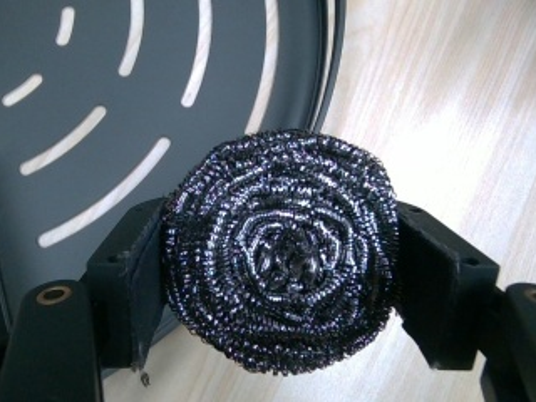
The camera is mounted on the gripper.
Let's figure out how wide the round steel-wool scourer at 282,231 is.
Answer:
0.055 m
what depth is the round steel-wool scourer at 282,231 at
Answer:
0.081 m
